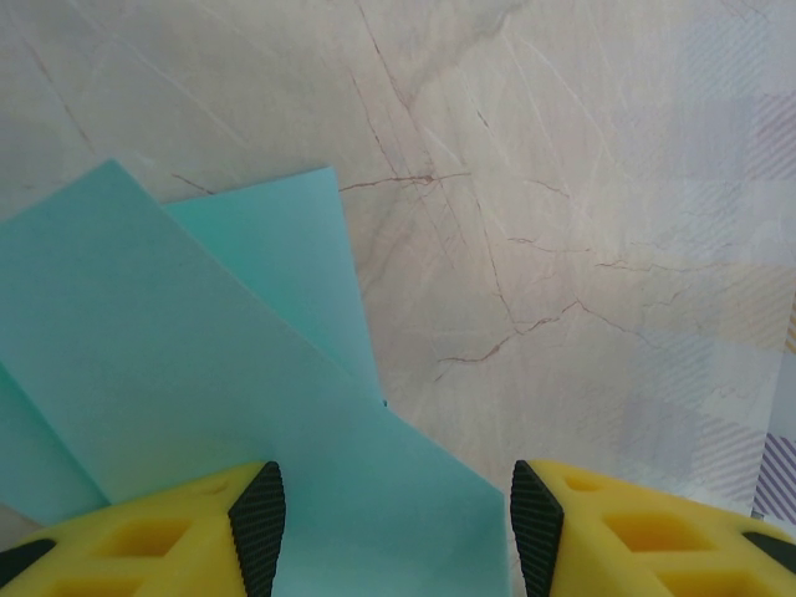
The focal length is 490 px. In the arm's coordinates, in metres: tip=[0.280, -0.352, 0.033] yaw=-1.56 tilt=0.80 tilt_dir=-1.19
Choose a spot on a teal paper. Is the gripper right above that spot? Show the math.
Teal paper: pixel (277, 233)
Going straight down, the gripper lands at: (351, 460)
Offset right in the picture ~ -0.012 m
Offset up in the picture ~ 0.047 m
Picture right, in the arm's axes = (cos(yaw), sin(yaw)) = (cos(-1.56), sin(-1.56)) = (0.011, -1.000)
Picture up, in the arm's axes = (-sin(yaw), cos(yaw)) = (1.000, 0.011)
Move = offset right * picture right + offset up * picture up = -0.012 * (0.011, -1.000) + 0.047 * (1.000, 0.011) = (0.047, 0.013) m
Goal = tip + move = (0.280, -0.352) + (0.047, 0.013) = (0.327, -0.339) m
Distance to move = sqrt(0.047**2 + 0.013**2) = 0.049 m
Lined up (within 0.02 m)? 0.049 >= 0.02, so no
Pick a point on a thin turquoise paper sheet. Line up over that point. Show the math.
Thin turquoise paper sheet: pixel (158, 367)
Going straight down, the gripper lands at: (351, 460)
Offset right in the picture ~ -0.035 m
Offset up in the picture ~ 0.028 m
Picture right, in the arm's axes = (cos(yaw), sin(yaw)) = (cos(-1.56), sin(-1.56)) = (0.011, -1.000)
Picture up, in the arm's axes = (-sin(yaw), cos(yaw)) = (1.000, 0.011)
Move = offset right * picture right + offset up * picture up = -0.035 * (0.011, -1.000) + 0.028 * (1.000, 0.011) = (0.028, 0.035) m
Goal = tip + move = (0.280, -0.352) + (0.028, 0.035) = (0.308, -0.317) m
Distance to move = sqrt(0.028**2 + 0.035**2) = 0.045 m
Already lined up (within 0.02 m)? 0.045 >= 0.02, so no
